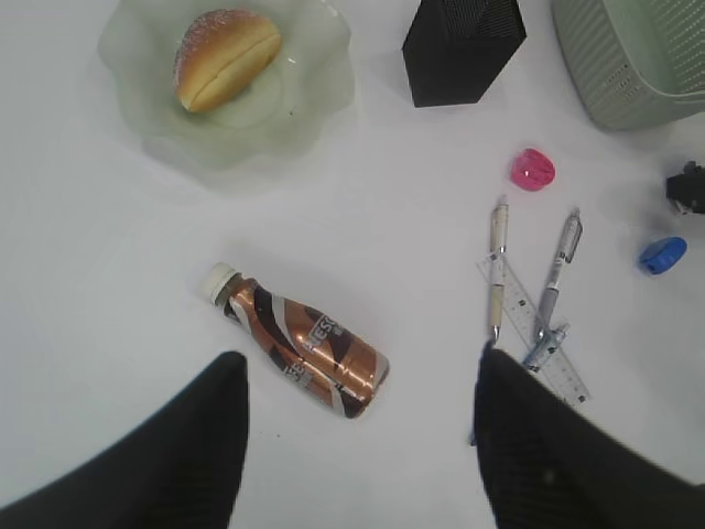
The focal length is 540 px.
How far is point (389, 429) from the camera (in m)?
0.47
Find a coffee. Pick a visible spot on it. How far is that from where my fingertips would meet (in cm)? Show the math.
Where the fingertips would meet: at (363, 388), depth ≈ 12.0 cm
Coffee: at (304, 347), depth ≈ 41.7 cm
Ahead = object depth - fingertip depth = 41.7 - 12.0 = 29.7 cm
Right of the fingertips ≈ -4.0 cm
Down from the fingertips ≈ 4.7 cm
Total distance = √(ahead² + right² + down²) = √(29.7² + (-4.0)² + 4.7²) = 30.3 cm
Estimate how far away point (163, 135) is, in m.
0.46
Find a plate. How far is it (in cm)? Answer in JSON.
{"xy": [143, 110], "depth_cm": 46.7}
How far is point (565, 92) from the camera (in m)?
0.60
